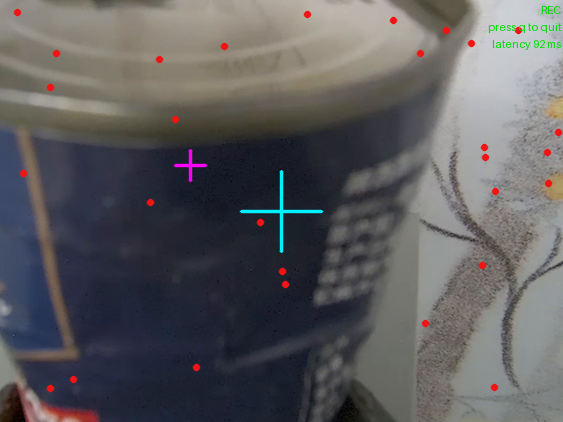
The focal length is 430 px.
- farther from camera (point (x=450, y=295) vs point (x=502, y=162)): point (x=450, y=295)
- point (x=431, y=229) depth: 34.8 centimeters
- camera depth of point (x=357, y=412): 9.8 centimeters
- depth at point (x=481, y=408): 43.0 centimeters
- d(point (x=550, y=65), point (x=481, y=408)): 27.5 centimeters
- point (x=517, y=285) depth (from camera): 36.0 centimeters
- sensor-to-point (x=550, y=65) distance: 27.6 centimeters
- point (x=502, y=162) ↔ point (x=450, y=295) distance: 10.9 centimeters
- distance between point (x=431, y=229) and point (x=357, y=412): 26.6 centimeters
